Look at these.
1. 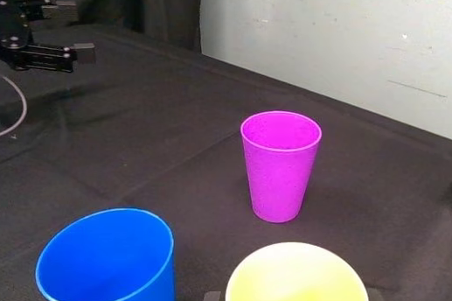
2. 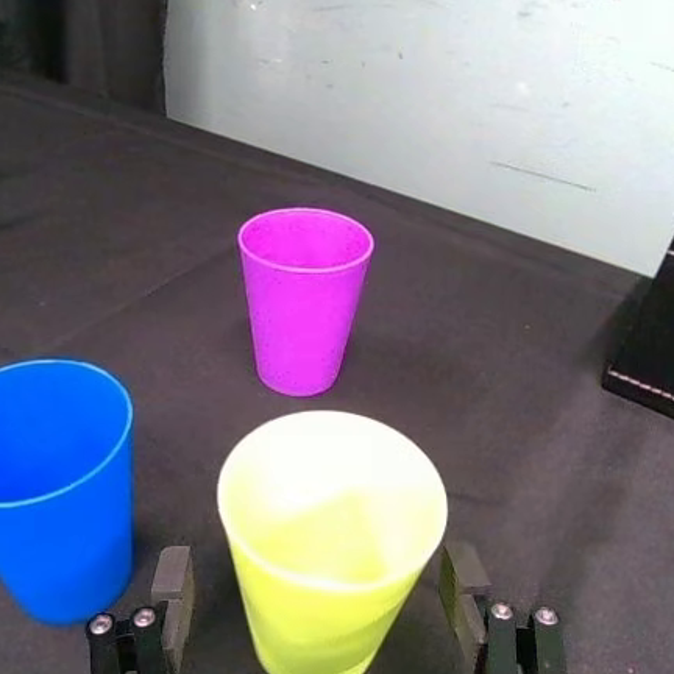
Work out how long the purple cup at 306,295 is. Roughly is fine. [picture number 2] about 10 centimeters
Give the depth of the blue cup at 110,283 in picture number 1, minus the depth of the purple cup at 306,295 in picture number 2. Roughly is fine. -6 centimeters
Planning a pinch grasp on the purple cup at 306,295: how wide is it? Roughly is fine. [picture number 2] about 5 centimeters
